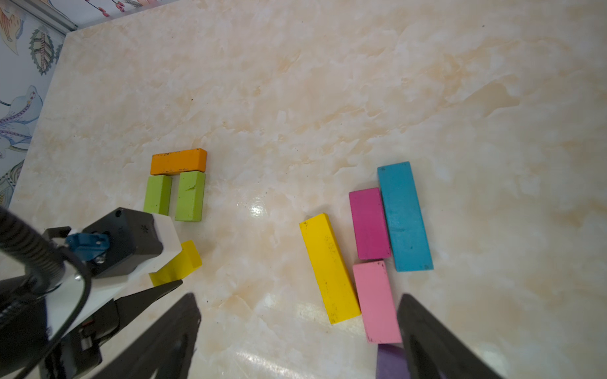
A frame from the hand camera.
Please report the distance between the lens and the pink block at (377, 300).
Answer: 197 mm.
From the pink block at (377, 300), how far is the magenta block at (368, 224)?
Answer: 62 mm.
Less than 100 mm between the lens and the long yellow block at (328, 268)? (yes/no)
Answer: No.
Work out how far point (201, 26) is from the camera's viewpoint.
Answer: 372 mm.
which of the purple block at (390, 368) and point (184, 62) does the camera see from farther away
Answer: Point (184, 62).
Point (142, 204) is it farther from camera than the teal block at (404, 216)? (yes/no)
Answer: Yes.
